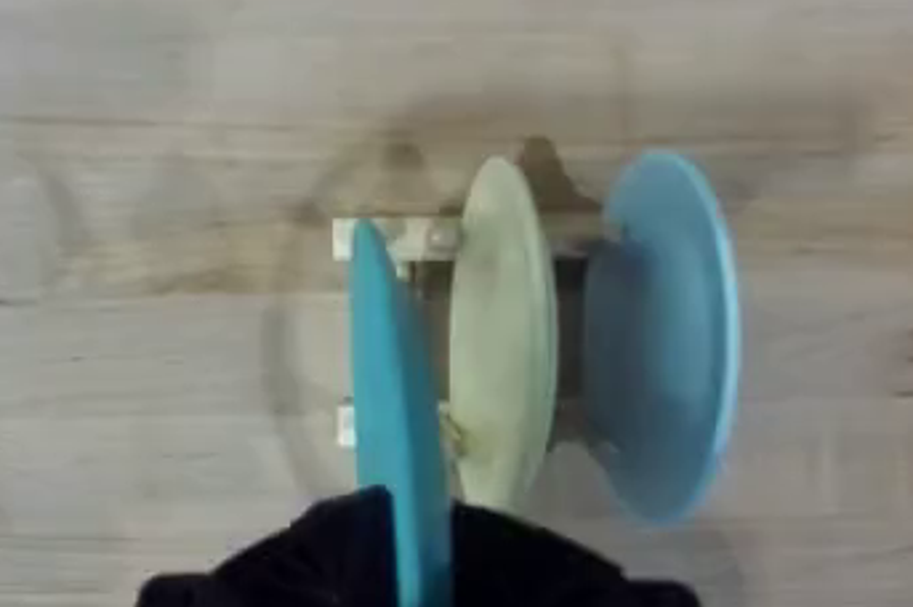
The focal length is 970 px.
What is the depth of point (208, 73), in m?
0.351
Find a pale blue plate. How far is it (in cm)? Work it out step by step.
Location: (658, 368)
Edges: (661, 153), (661, 523)
Span in pixels = 523 - 153 = 370 px
Actual span ≈ 10.9 cm
Distance = focal length · actual span / span in pixels = 970 · 10.9 / 370 = 28.6 cm
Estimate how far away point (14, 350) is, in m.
0.368
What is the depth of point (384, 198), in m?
0.359
